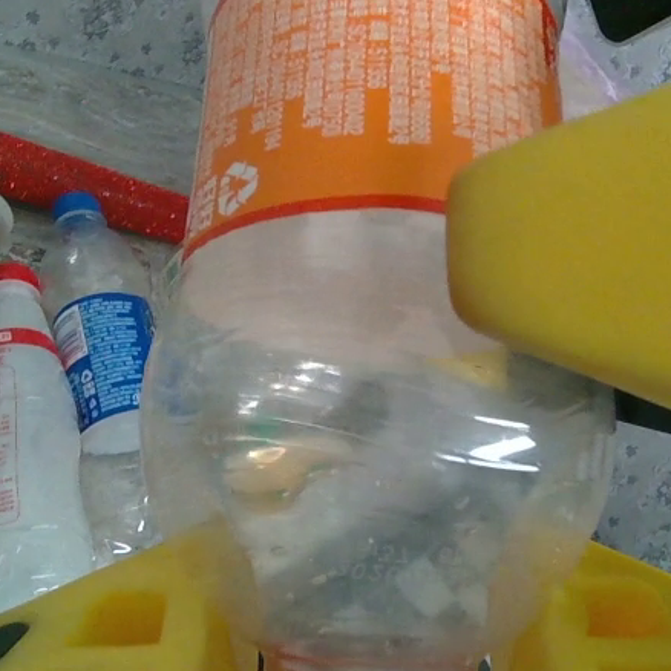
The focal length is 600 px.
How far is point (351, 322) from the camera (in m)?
0.059
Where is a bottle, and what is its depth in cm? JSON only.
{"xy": [20, 544], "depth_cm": 23.7}
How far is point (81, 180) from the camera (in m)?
0.409
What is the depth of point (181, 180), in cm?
55.0
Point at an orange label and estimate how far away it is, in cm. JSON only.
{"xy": [360, 81], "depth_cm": 6.7}
